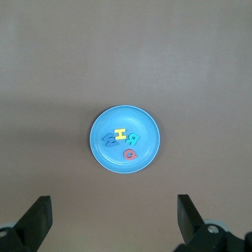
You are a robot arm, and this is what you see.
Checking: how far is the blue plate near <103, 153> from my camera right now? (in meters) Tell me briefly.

From the lens, the blue plate near <103, 153> is about 0.622 meters away.

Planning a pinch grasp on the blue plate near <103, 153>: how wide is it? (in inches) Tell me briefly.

In reality, the blue plate near <103, 153> is 7.8 inches wide.

